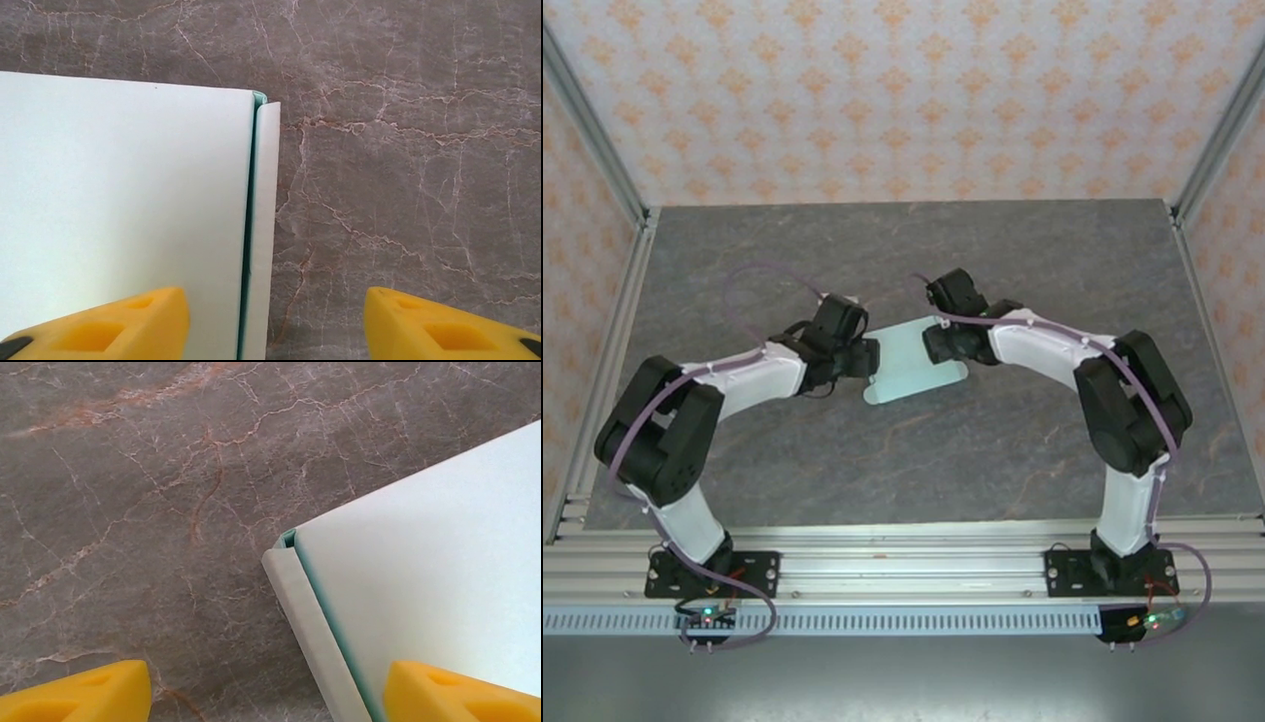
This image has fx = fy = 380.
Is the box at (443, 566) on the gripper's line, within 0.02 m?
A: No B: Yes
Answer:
A: No
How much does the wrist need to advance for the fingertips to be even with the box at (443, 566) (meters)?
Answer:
0.023 m
